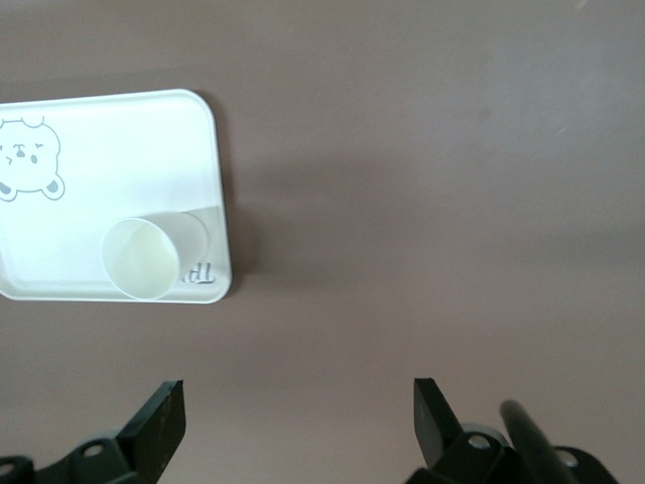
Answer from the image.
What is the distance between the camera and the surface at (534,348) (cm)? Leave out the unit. 39.0
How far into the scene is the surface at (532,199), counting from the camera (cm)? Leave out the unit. 35.6
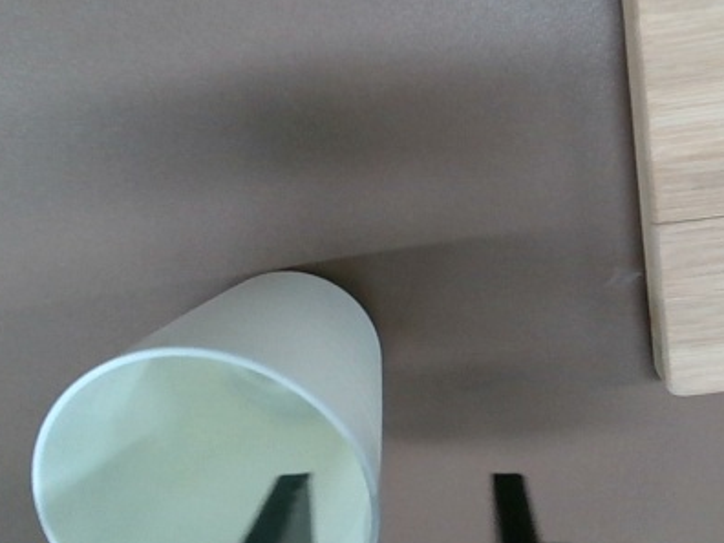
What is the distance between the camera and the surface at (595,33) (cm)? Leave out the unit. 19.1
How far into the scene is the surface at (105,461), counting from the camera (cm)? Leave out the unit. 18.6
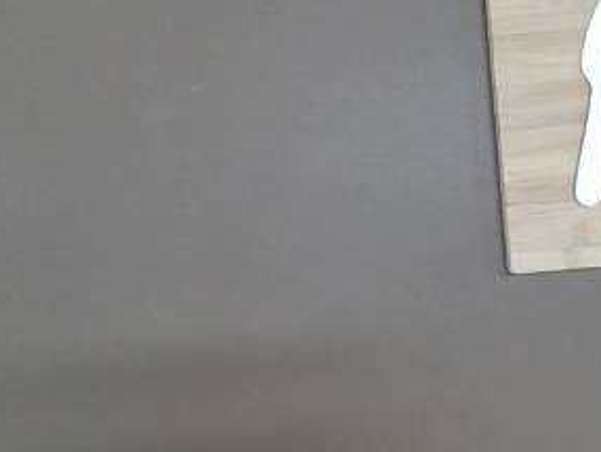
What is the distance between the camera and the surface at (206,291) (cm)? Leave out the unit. 67.1
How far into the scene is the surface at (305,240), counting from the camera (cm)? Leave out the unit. 66.5
